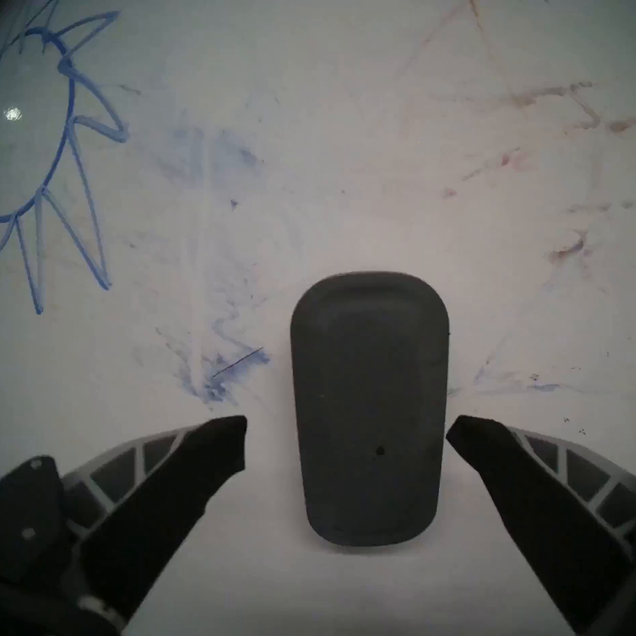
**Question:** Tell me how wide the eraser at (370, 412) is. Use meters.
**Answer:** I'd say 0.059 meters.

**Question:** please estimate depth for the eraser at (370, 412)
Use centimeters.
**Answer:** The camera is 12.5 centimeters from the eraser at (370, 412).

